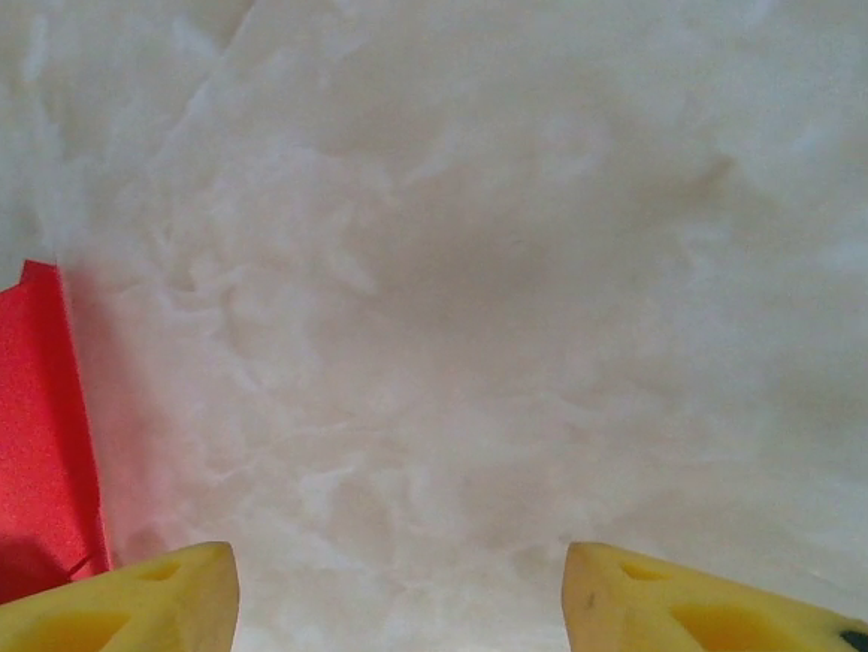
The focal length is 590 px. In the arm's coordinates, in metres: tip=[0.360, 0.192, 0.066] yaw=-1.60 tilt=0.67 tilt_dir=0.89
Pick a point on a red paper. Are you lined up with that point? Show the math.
Red paper: pixel (33, 524)
Spot straight below the gripper: (523, 485)
Offset right in the image: about -0.196 m
Offset up in the image: about -0.043 m
Image right, in the arm's axes = (cos(yaw), sin(yaw)) = (cos(-1.60), sin(-1.60)) = (-0.029, -1.000)
Image up, in the arm's axes = (-sin(yaw), cos(yaw)) = (1.000, -0.029)
Move = offset right * image right + offset up * image up = -0.196 * (-0.029, -1.000) + (-0.043) * (1.000, -0.029) = (-0.037, 0.197) m
New position = tip + move = (0.360, 0.192) + (-0.037, 0.197) = (0.323, 0.389) m
Length of the move = sqrt((-0.037)^2 + 0.197^2) = 0.200 m
Lined up (within 0.02 m)? 0.200 >= 0.02, so no
